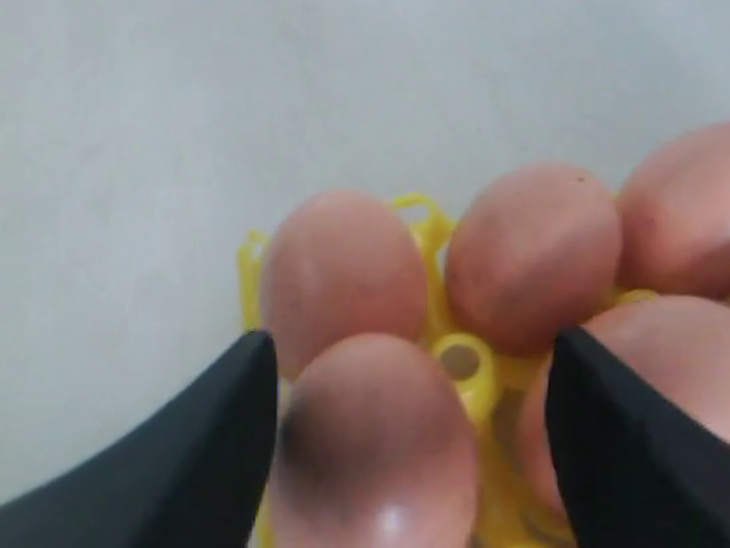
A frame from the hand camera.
Suppose the picture is shown in a mirror. Does the brown egg @ <533, 252> then appear on the left?
yes
Suppose a toy car drives from the brown egg @ <533, 252> straight to the photo's left side. Does it have to cross the middle of the photo?
yes
